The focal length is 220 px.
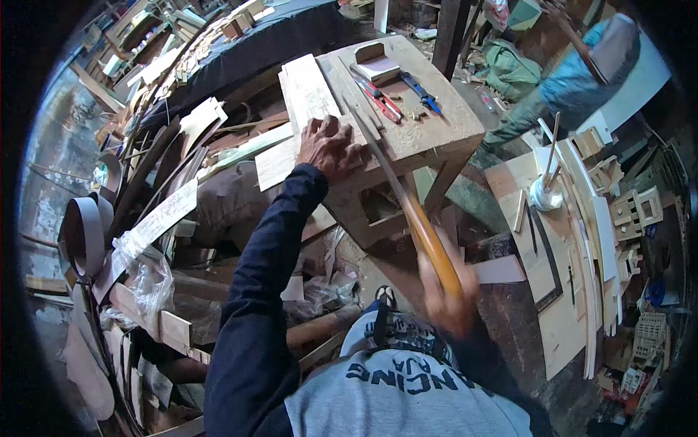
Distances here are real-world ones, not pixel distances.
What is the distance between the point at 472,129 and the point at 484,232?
1142 millimetres

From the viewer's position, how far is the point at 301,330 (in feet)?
2.96

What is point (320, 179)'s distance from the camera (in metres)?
0.36

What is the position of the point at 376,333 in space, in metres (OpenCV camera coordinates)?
(0.033, 0.230, 0.442)

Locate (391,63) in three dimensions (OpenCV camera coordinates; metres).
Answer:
(0.077, -0.420, 0.464)

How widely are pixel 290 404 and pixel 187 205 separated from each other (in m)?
0.62

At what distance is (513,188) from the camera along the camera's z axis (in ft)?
1.50

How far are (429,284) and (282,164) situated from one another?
0.34m

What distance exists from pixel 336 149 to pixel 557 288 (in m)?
0.62

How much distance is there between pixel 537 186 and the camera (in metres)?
0.41

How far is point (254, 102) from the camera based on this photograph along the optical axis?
1.52 meters

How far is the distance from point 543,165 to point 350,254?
3.743ft

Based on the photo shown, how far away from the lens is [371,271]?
1.33 metres

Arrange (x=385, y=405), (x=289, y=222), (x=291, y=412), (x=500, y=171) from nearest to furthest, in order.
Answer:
1. (x=291, y=412)
2. (x=385, y=405)
3. (x=289, y=222)
4. (x=500, y=171)

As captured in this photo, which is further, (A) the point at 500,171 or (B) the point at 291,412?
(A) the point at 500,171

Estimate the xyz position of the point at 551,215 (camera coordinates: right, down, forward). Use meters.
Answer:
(0.504, -0.029, 0.435)

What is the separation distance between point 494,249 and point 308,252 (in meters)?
1.10

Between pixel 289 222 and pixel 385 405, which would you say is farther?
pixel 289 222

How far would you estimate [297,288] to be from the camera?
0.91 m

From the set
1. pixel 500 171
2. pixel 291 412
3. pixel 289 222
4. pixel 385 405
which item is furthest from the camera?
pixel 500 171

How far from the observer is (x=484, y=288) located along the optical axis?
120.2 cm

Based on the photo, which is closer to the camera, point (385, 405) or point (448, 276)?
point (385, 405)

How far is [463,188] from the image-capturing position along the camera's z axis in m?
1.34
